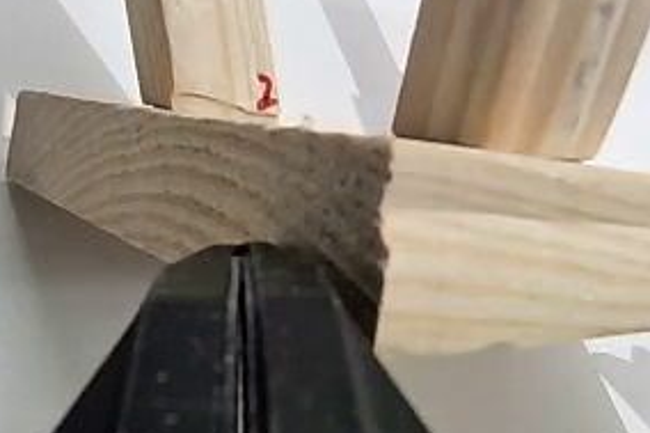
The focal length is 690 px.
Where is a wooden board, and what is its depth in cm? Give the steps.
Position in the image: (481, 248)
Edges: (454, 349), (481, 152)
Size in the image = sqrt((481 - 454)^2 + (349 - 152)^2) = 199 px
True size: about 2.5 cm
Distance = focal length * true size / size in the image = 690 * 2.5 / 199 = 8.7 cm
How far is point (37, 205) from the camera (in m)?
0.194
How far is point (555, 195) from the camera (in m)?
0.094
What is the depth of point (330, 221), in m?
0.087
